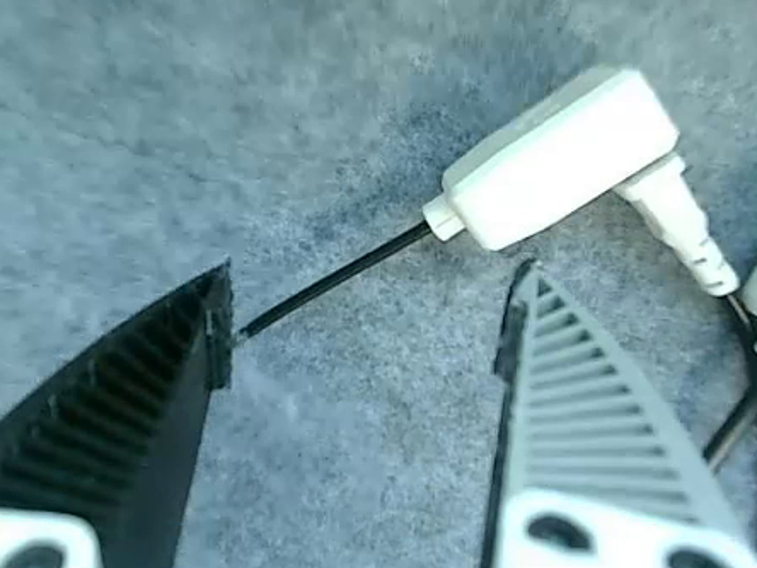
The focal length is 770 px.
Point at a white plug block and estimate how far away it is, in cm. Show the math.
Position in the image: (602, 125)
Opposite edges: (435, 232), (654, 95)
Apparent span = √((654 - 435)² + (232 - 95)²) = 258 px
True span ≈ 5.7 cm
Depth = focal length × true span / apparent span = 770 × 5.7 / 258 = 17.0 cm
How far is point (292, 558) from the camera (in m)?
0.222
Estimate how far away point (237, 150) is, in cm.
22.1
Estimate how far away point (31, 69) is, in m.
0.232
